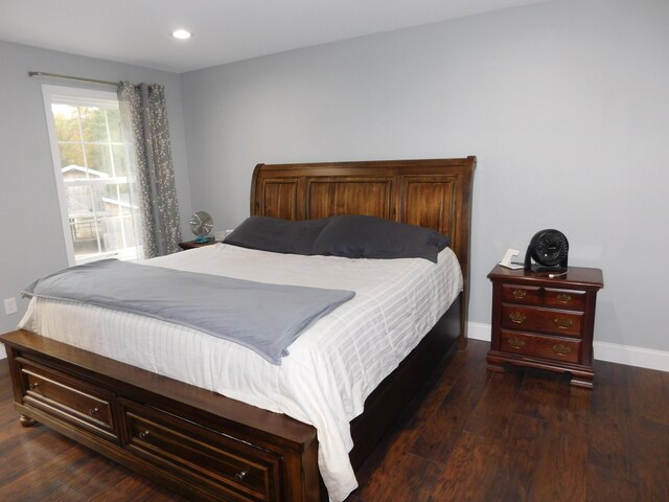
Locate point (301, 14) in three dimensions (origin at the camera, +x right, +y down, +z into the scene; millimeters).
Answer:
(-222, -1596, 2920)

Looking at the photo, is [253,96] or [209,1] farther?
[253,96]

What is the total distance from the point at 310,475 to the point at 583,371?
1.92 m

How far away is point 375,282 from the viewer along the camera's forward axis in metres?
2.30

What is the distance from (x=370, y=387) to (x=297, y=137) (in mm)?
2696

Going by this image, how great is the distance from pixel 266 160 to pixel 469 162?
196 cm

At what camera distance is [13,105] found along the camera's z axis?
3.28 meters

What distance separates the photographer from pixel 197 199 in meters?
4.74

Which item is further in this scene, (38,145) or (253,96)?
(253,96)

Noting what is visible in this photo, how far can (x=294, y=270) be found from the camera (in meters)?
2.74

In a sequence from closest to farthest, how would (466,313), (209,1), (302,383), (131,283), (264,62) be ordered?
(302,383) → (131,283) → (209,1) → (466,313) → (264,62)

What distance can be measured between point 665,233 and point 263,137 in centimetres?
323

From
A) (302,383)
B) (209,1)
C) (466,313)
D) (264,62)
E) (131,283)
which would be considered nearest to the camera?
(302,383)

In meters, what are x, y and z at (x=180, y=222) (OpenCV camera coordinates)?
(-1.65, -0.31, 4.64)

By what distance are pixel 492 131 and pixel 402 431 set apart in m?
2.11

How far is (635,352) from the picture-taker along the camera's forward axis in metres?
2.87

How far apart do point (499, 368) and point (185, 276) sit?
2.06 meters

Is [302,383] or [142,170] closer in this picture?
[302,383]

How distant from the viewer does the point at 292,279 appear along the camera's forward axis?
98.3 inches

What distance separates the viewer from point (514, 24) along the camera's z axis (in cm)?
289

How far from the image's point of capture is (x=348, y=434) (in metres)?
1.58

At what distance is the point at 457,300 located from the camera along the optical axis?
3.15 metres

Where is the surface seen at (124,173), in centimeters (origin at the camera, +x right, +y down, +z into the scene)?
(-204, -76, 422)
